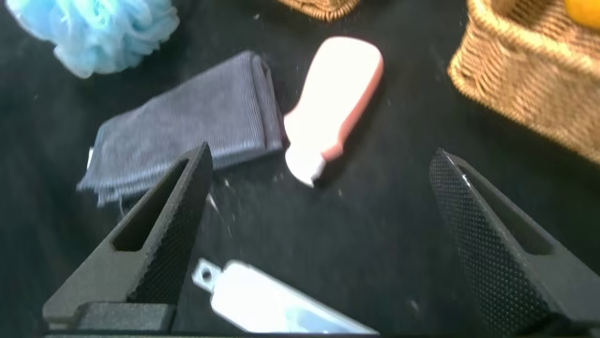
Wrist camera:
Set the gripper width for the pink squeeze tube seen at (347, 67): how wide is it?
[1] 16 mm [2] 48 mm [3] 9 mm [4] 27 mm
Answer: 2
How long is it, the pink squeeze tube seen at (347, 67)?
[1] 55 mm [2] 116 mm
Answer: 2
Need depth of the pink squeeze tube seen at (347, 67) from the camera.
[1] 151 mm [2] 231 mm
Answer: 2
